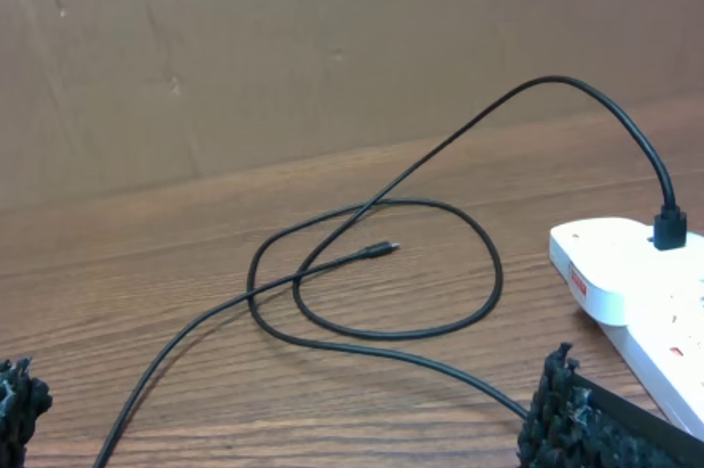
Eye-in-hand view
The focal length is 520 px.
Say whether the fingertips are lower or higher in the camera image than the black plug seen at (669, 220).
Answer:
The fingertips are lower in the camera image.
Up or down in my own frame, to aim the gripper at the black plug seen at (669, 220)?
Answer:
Shift down.
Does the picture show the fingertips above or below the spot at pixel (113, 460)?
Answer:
The fingertips appear above the spot at pixel (113, 460) in the picture.
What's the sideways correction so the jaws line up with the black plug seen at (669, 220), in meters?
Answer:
Probably 0.200 meters right.
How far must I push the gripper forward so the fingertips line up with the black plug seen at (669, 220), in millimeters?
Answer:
Still 169 millimeters.
